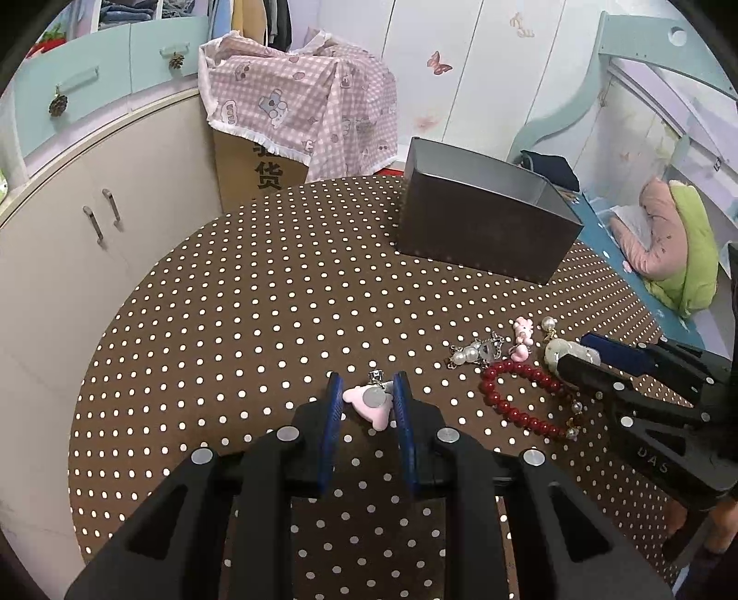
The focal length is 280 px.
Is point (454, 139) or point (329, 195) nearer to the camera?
point (329, 195)

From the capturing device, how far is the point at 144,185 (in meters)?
0.53

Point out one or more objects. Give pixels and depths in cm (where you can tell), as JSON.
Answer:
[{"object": "brown polka-dot tablecloth", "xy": [230, 323], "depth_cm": 15.8}, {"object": "curved white cabinet", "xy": [92, 230]}, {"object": "small pink charm", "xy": [376, 413], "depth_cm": 12.4}]

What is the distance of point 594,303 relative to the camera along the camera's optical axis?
0.734 ft

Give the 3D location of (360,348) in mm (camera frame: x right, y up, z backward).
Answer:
(-5, -22, -161)

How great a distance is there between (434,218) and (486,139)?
1.49m

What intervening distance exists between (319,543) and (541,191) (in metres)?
0.33

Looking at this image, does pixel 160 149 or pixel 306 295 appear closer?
pixel 306 295

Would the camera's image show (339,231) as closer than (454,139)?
Yes

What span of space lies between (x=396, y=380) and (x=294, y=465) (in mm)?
60

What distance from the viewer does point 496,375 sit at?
0.523 ft

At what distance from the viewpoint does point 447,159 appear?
0.24m

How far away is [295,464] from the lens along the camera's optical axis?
0.07m

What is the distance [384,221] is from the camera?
24.6 cm

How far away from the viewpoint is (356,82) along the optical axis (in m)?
0.68

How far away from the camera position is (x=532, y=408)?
148 millimetres

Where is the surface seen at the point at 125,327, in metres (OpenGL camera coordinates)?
(-0.166, -0.012, -0.141)

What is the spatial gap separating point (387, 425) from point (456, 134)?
5.202 ft
